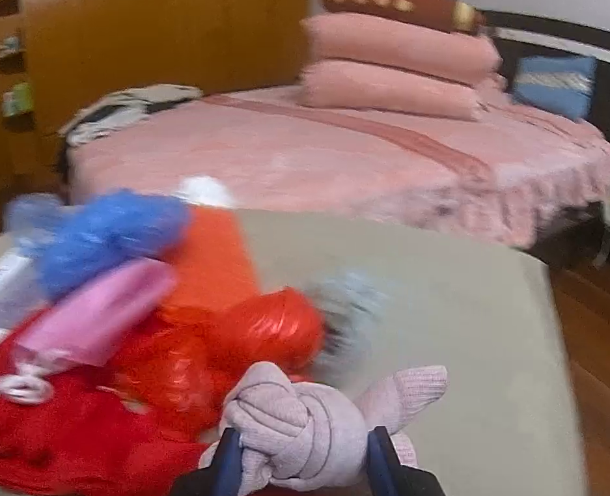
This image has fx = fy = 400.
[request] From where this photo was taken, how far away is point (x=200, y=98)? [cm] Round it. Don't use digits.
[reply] One hundred eighty centimetres
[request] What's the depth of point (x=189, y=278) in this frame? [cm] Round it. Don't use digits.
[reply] Twenty-two centimetres
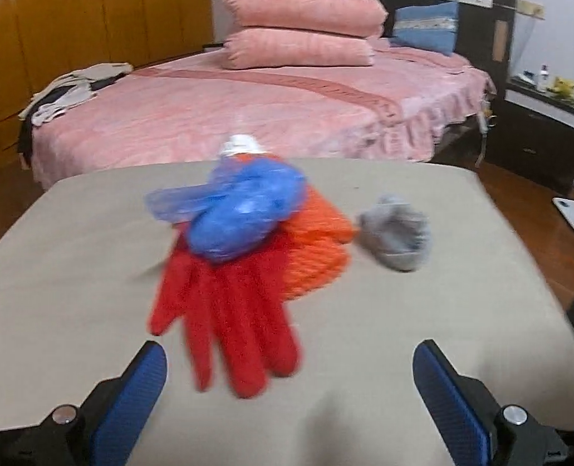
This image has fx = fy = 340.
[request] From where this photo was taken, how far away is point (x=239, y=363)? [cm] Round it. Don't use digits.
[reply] Seventeen centimetres
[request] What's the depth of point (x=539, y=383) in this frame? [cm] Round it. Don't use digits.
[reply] Sixteen centimetres
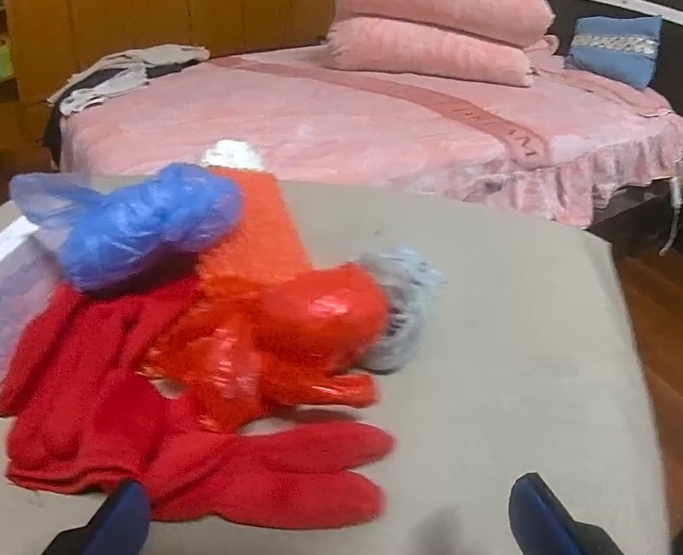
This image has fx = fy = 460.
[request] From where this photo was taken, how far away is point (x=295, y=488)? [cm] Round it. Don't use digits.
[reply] Fourteen centimetres
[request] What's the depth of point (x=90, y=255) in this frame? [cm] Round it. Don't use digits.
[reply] Eighteen centimetres
